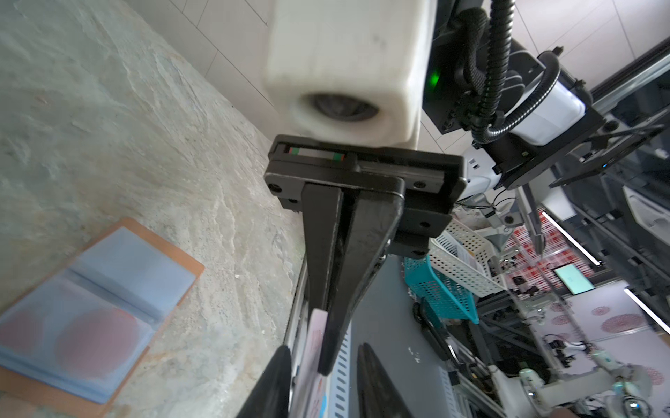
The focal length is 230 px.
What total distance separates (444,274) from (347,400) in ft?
1.922

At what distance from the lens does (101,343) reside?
0.203m

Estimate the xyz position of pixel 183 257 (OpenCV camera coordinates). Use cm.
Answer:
(-17.6, 4.5, 29.3)

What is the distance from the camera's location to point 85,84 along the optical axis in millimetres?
324

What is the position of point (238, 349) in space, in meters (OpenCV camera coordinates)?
(-0.105, 0.147, 0.284)

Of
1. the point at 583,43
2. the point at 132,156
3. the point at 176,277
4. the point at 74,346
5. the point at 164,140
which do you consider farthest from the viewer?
the point at 583,43

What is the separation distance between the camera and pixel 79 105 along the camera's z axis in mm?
303

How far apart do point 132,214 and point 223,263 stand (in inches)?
4.63

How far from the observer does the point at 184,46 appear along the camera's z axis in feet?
1.869

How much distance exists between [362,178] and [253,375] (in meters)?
0.275

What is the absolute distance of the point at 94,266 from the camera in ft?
0.742

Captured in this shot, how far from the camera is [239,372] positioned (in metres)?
0.271

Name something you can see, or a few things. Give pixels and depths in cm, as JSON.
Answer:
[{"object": "tan card holder", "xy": [91, 307], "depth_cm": 21.0}]

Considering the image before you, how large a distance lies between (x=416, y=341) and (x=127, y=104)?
73.8 cm

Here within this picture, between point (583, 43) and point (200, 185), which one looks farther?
point (583, 43)

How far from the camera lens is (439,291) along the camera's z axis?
691 millimetres

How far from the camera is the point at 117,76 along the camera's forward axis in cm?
37.2

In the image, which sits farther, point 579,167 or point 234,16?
point 234,16
